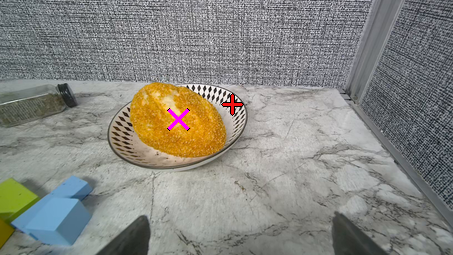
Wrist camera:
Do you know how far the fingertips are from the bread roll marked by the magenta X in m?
0.175
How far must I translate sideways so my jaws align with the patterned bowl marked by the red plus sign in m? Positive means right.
-0.019
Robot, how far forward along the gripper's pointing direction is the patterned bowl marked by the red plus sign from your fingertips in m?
0.250
